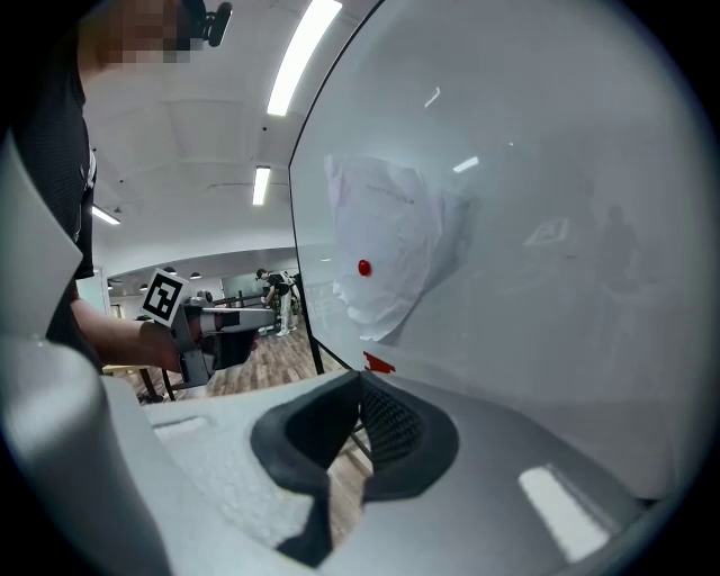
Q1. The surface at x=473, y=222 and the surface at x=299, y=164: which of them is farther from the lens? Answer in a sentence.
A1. Of the surface at x=473, y=222 and the surface at x=299, y=164, the one sitting further away is the surface at x=299, y=164.

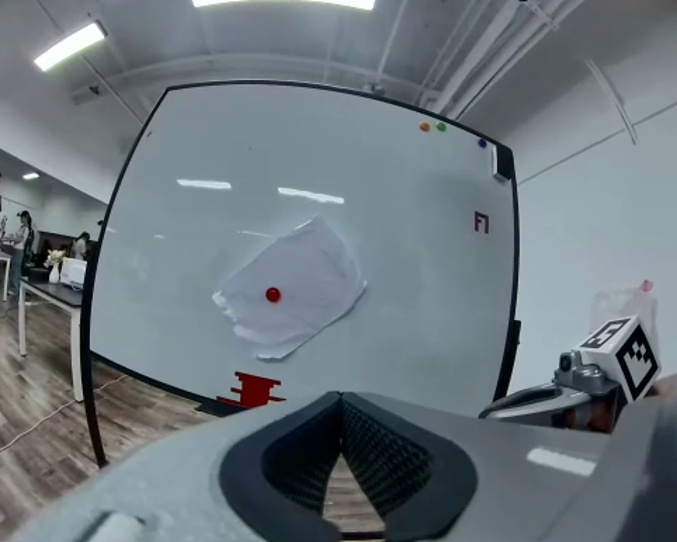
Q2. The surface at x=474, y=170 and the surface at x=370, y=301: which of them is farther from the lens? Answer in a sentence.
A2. Of the surface at x=474, y=170 and the surface at x=370, y=301, the one sitting further away is the surface at x=474, y=170.

